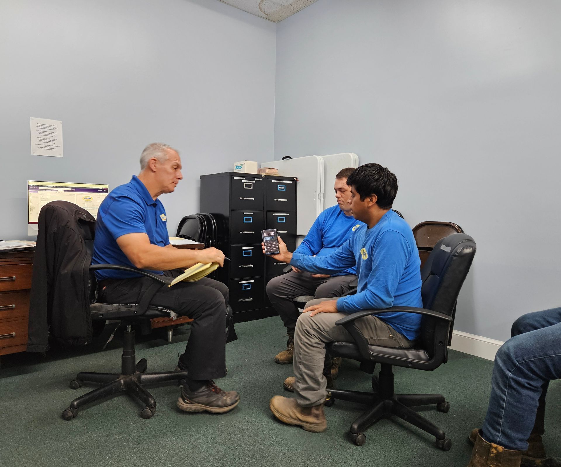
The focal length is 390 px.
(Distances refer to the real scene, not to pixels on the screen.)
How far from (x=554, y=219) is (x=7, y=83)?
3.65 m

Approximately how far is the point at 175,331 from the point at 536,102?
115 inches

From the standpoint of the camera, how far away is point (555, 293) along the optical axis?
2.35 meters

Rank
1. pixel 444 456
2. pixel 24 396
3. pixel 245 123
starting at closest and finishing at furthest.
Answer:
pixel 444 456, pixel 24 396, pixel 245 123

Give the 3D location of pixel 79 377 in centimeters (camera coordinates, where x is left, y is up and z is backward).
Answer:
(103, -74, -203)

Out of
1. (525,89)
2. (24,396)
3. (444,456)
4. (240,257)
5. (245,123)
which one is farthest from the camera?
(245,123)

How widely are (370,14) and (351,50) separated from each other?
31cm

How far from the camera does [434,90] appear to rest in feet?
9.52

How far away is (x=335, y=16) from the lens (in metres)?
3.63

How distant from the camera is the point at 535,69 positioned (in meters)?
2.42

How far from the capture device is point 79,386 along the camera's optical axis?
206cm

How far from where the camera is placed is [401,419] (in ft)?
5.95

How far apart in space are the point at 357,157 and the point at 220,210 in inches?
49.7

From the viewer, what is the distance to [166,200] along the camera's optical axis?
3525 millimetres

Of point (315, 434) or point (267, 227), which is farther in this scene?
point (267, 227)

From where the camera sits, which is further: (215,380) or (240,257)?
(240,257)

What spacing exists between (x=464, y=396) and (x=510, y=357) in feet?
3.24

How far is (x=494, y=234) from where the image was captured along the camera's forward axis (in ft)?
8.56

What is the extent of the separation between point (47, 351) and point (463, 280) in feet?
8.42

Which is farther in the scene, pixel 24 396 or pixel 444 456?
pixel 24 396

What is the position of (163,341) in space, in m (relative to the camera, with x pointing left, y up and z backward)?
(0.85, -0.78, -2.86)

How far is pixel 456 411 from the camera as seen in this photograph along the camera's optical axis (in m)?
1.89

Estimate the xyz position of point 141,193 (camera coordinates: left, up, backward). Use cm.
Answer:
(68, 20, -192)
